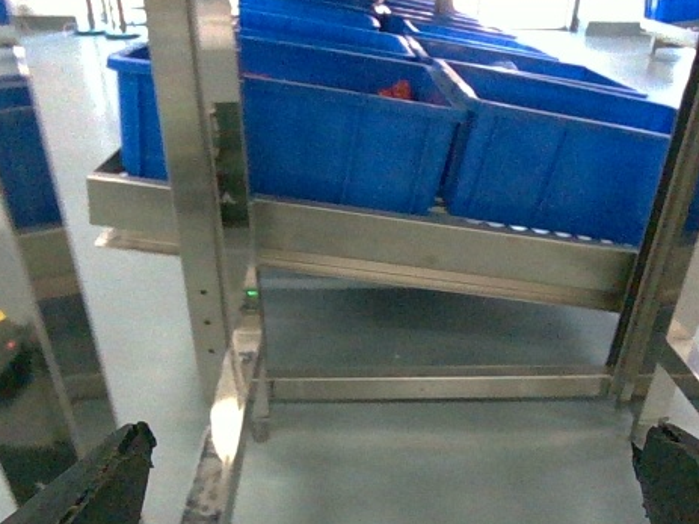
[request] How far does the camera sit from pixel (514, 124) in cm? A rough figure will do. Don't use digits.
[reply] Eighty-six centimetres
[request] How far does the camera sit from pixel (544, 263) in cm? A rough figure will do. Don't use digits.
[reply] Ninety centimetres
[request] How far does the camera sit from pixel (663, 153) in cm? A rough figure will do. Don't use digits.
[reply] Eighty-nine centimetres
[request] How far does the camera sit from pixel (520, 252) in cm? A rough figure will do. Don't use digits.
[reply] Eighty-nine centimetres
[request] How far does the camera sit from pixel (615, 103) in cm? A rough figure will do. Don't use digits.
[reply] One hundred eighteen centimetres
